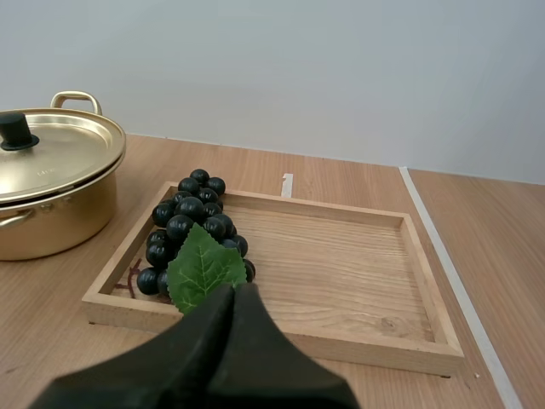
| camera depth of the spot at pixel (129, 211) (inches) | 13.6 |
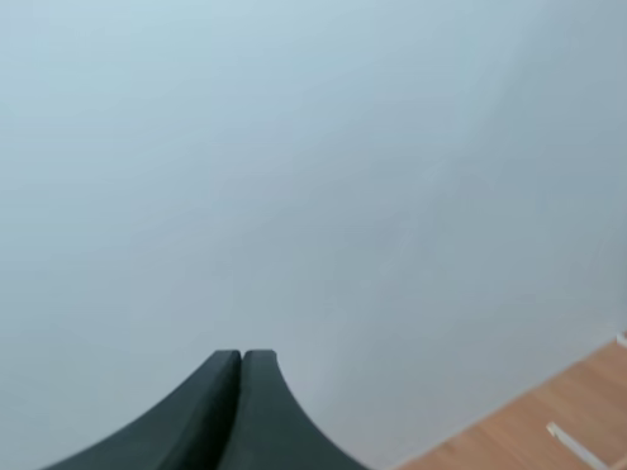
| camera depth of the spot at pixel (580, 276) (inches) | 23.9 |
